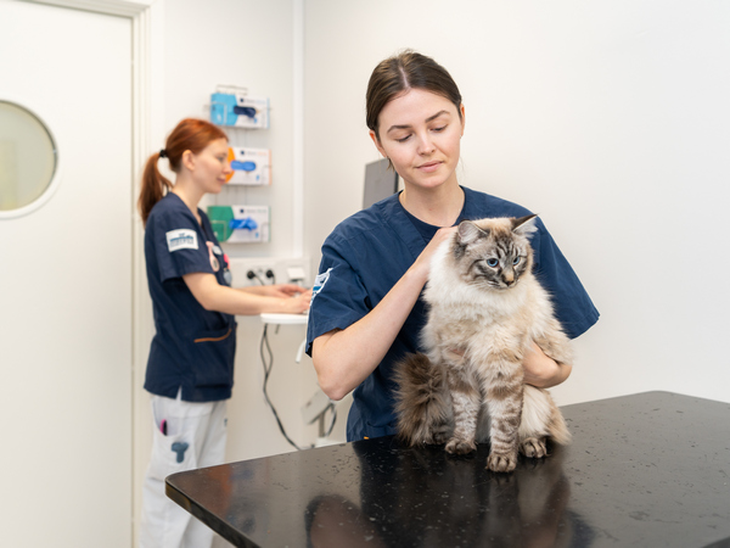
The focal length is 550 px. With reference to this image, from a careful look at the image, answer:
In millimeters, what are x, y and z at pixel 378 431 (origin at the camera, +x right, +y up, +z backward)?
(32, -359, -1258)

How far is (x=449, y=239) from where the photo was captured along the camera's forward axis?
1.09m

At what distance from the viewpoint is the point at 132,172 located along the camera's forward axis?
2.82 m

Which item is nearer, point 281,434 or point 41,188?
point 41,188

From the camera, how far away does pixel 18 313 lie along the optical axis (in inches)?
99.3

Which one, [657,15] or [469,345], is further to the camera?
[657,15]

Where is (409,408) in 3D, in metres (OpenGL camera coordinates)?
(0.09, -0.26, -1.07)

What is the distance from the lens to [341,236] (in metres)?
1.28

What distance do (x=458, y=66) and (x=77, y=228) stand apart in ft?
6.31

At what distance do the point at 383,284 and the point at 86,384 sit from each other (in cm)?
207

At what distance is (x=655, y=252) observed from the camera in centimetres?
153

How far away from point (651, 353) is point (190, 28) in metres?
2.65

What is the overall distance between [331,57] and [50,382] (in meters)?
2.19

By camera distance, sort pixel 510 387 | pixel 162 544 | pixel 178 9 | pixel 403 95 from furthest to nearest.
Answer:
pixel 178 9
pixel 162 544
pixel 403 95
pixel 510 387

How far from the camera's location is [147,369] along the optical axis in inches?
92.8

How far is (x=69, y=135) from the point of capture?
2641 mm

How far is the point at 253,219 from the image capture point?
10.2 ft

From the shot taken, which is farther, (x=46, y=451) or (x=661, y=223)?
(x=46, y=451)

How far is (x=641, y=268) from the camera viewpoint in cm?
157

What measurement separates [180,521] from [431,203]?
186 centimetres

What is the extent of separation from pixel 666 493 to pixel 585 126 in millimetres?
1210

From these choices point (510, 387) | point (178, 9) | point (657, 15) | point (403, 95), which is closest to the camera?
point (510, 387)

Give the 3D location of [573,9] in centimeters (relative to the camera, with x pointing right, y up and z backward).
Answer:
(66, 83, -174)
